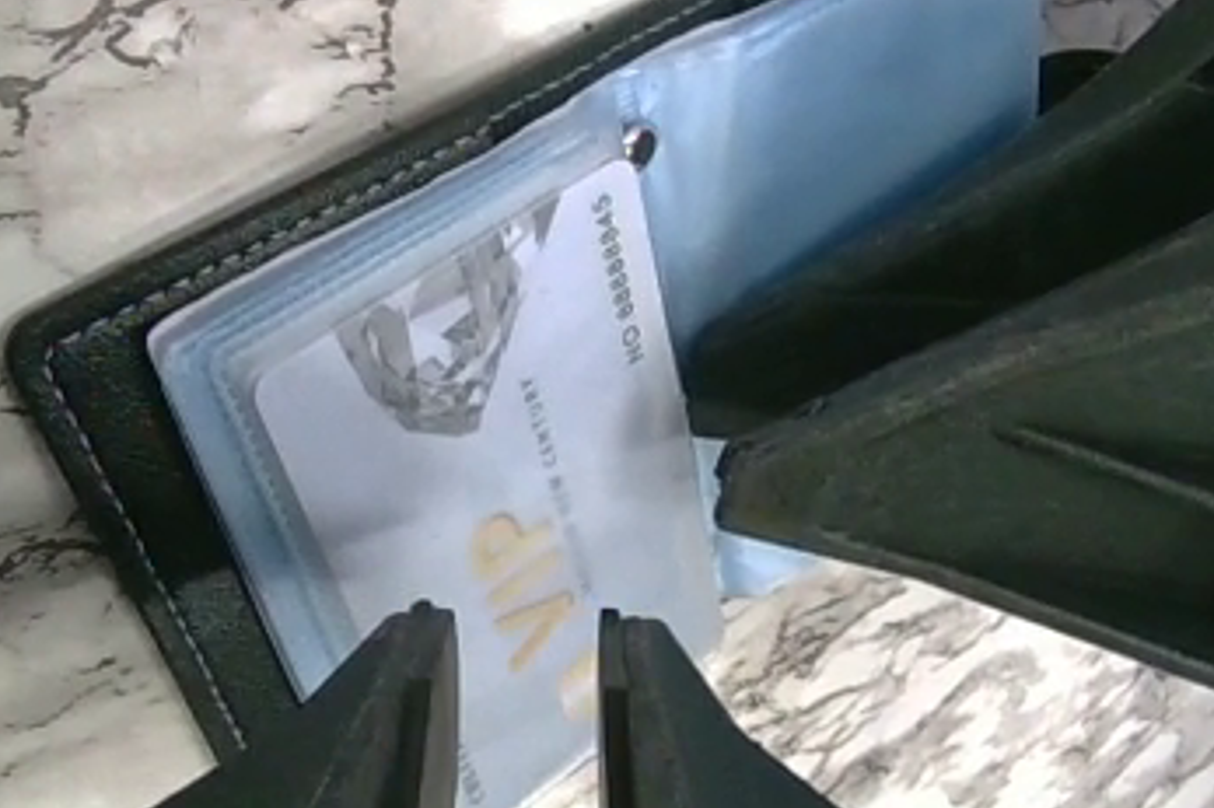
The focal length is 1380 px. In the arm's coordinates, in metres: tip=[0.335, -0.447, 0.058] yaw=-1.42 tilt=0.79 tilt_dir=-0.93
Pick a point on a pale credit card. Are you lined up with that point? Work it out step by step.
Pale credit card: at (481, 438)
Going straight down, the gripper lands at: (389, 545)
Error right in the picture ≈ 0.014 m
Error up in the picture ≈ 0.010 m
Picture right, in the arm's axes = (cos(yaw), sin(yaw)) = (cos(-1.42), sin(-1.42)) = (0.150, -0.989)
Picture up, in the arm's axes = (-sin(yaw), cos(yaw)) = (0.989, 0.150)
Move = error right × picture right + error up × picture up = 0.014 × (0.150, -0.989) + 0.010 × (0.989, 0.150) = (0.012, -0.012) m
Goal = tip + move = (0.335, -0.447) + (0.012, -0.012) = (0.347, -0.459) m
Distance to move = √(0.012² + (-0.012)²) = 0.017 m
Lined up (within 0.02 m)? 0.017 < 0.02, so yes
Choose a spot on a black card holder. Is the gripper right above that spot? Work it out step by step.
Black card holder: at (75, 358)
Going straight down, the gripper lands at: (389, 545)
Error right in the picture ≈ -0.030 m
Error up in the picture ≈ 0.032 m
Picture right, in the arm's axes = (cos(yaw), sin(yaw)) = (cos(-1.42), sin(-1.42)) = (0.150, -0.989)
Picture up, in the arm's axes = (-sin(yaw), cos(yaw)) = (0.989, 0.150)
Move = error right × picture right + error up × picture up = -0.030 × (0.150, -0.989) + 0.032 × (0.989, 0.150) = (0.027, 0.034) m
Goal = tip + move = (0.335, -0.447) + (0.027, 0.034) = (0.362, -0.413) m
Distance to move = √(0.027² + 0.034²) = 0.043 m
Lined up (within 0.02 m)? 0.043 ≥ 0.02, so no
